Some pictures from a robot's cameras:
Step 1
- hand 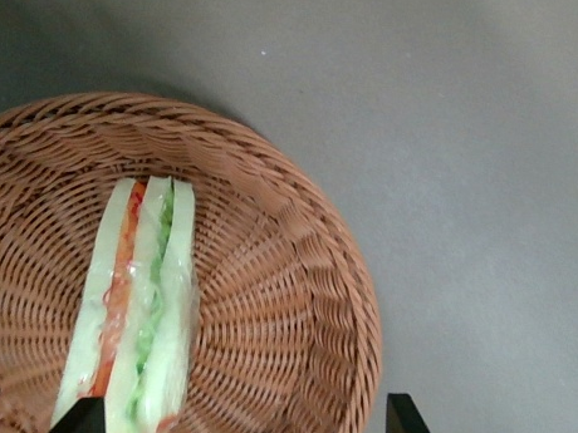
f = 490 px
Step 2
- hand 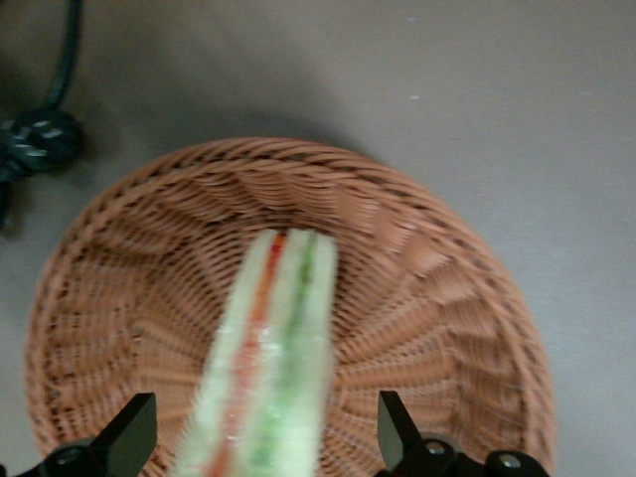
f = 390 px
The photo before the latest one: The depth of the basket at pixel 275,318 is 31.8 centimeters.
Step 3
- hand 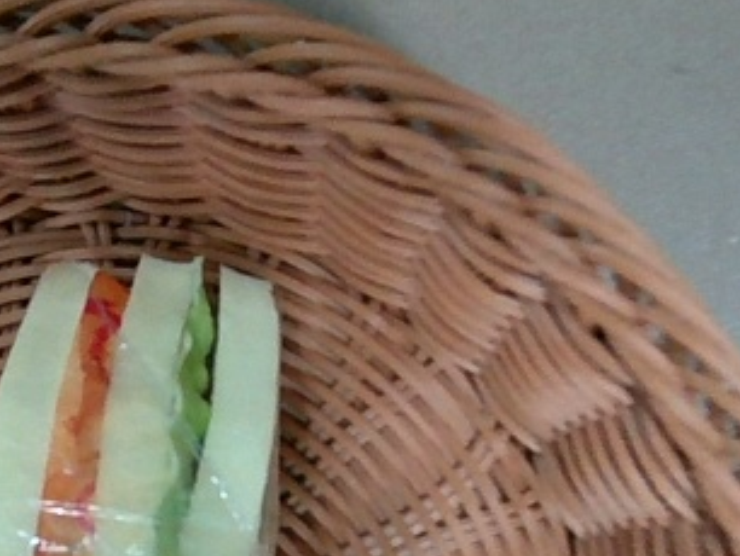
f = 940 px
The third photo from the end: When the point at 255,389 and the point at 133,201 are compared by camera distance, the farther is the point at 255,389.
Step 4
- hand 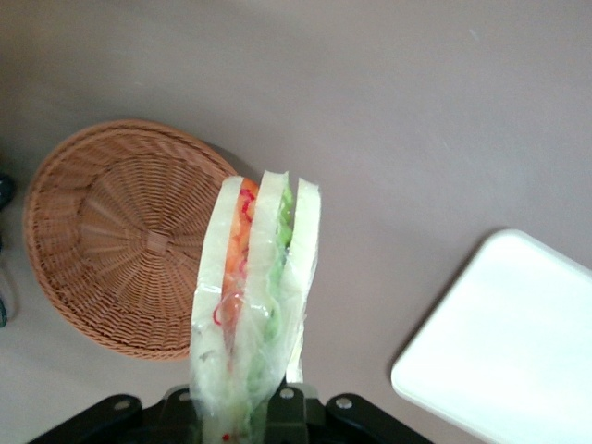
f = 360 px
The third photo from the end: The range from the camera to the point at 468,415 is 22.2 centimeters.
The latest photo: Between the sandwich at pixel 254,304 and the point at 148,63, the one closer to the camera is the sandwich at pixel 254,304.
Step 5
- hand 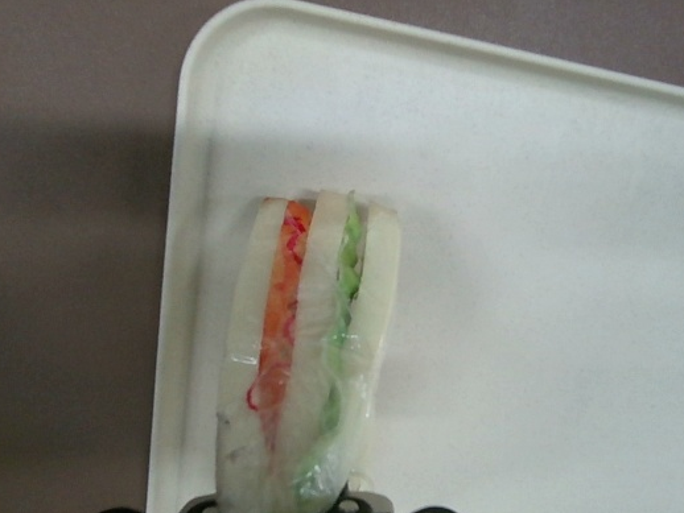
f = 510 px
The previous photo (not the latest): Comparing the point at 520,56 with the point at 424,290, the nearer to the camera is the point at 520,56.
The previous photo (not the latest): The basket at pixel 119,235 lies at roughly 45.6 centimeters from the camera.
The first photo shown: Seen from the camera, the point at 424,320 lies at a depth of 33.4 centimeters.
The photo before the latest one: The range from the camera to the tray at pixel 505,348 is 47.2 centimeters.
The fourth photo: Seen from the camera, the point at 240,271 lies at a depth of 14.0 centimeters.
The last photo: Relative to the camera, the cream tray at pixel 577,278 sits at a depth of 22.3 centimeters.
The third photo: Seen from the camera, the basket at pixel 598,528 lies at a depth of 18.8 centimeters.
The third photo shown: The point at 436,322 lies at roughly 18.9 centimeters from the camera.
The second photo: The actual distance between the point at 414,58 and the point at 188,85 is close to 13.9 centimeters.
